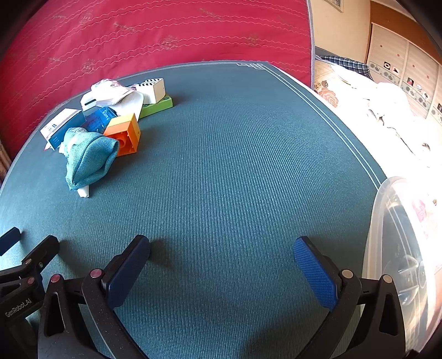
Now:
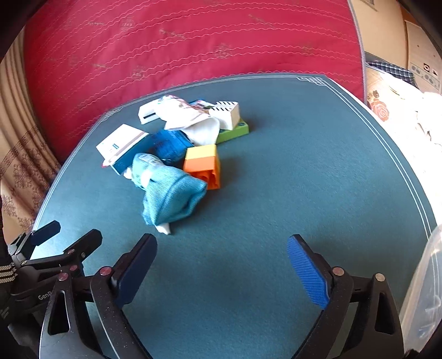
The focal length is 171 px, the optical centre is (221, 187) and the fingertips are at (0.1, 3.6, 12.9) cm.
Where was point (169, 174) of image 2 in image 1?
[88, 137]
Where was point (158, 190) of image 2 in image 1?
[77, 150]
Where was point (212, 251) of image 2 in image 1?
[122, 208]
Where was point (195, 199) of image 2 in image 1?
[110, 159]
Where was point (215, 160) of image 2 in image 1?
[132, 125]
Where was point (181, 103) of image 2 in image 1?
[113, 83]
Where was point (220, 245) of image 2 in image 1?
[130, 201]
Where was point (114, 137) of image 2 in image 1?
[55, 119]
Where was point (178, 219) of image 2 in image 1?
[95, 180]
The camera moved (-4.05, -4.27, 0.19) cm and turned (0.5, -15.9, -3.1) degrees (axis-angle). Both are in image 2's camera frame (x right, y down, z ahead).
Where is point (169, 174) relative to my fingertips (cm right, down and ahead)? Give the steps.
Match in image 1: (88, 137)
Lens distortion: too large to triangulate
Estimated depth ~ 15.6 cm
Right of the camera ~ -4.9 cm
Down from the camera ~ -1.3 cm
Offset = (right, down, depth) - fingertips = (-4.9, -1.3, 15.6) - (0.1, 3.6, 12.9) = (-5.0, -4.9, 2.7) cm
Between the fingers? no
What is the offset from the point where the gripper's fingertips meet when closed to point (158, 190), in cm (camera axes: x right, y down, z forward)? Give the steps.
Match in image 1: (77, 150)
Lens distortion: too large to triangulate
Estimated depth ~ 14.8 cm
Right of the camera ~ -5.7 cm
Down from the camera ~ 0.2 cm
Offset = (right, down, depth) - fingertips = (-5.7, 0.2, 14.8) - (0.1, 3.6, 12.9) = (-5.8, -3.4, 1.9) cm
Between the fingers? no
